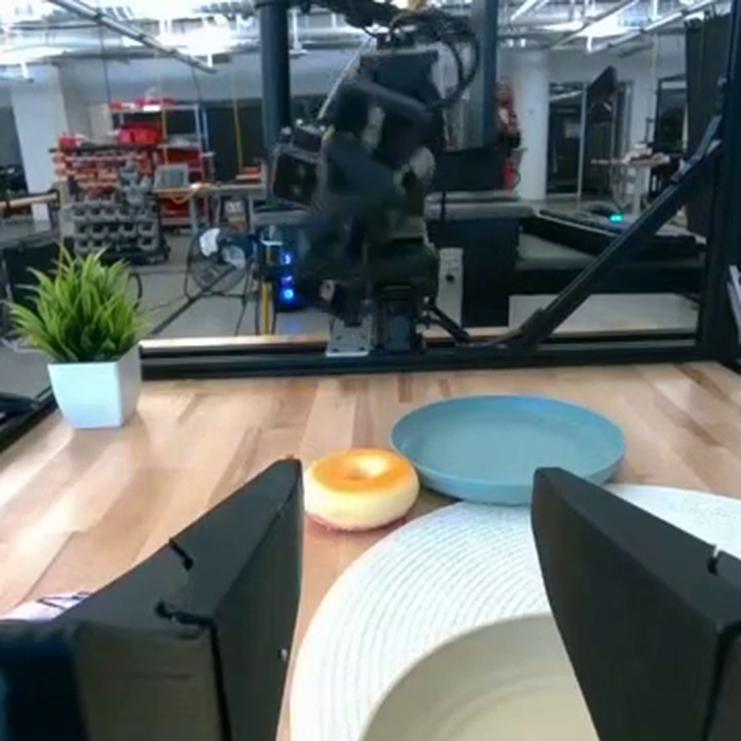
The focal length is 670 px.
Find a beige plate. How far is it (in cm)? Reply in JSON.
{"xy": [490, 690], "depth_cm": 28.3}
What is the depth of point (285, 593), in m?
0.088
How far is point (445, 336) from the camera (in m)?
0.861
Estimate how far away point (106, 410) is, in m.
0.633
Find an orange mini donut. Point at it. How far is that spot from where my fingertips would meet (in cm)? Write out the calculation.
Where the fingertips would meet: at (427, 495), depth ≈ 11.0 cm
Orange mini donut: at (363, 482), depth ≈ 43.9 cm
Forward = object depth − fingertip depth = 43.9 − 11.0 = 32.9 cm
Right of the fingertips ≈ -1.2 cm
Down from the fingertips ≈ 4.9 cm
Straight-line distance = √(forward² + right² + down²) = √(32.9² + (-1.2)² + 4.9²) = 33.3 cm
